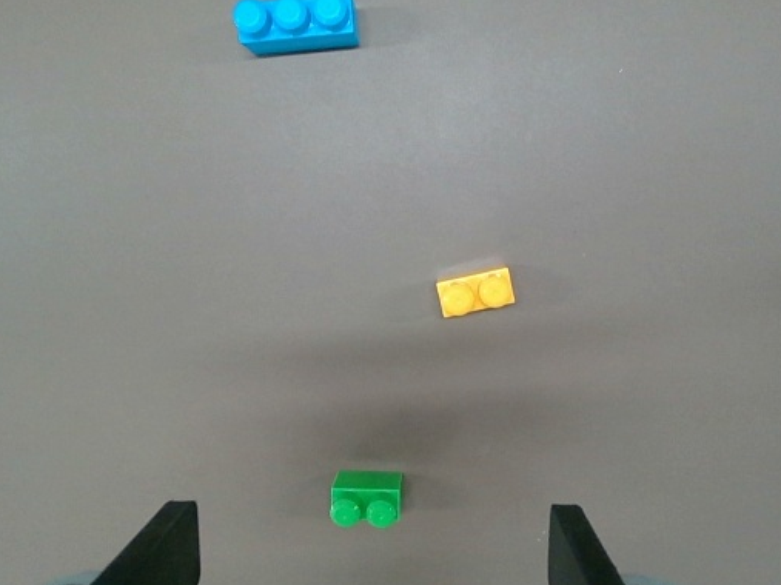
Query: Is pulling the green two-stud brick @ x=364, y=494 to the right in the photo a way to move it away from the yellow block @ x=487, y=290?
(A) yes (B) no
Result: (B) no
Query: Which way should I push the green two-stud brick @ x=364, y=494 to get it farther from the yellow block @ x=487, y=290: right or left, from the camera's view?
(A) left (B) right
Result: (A) left
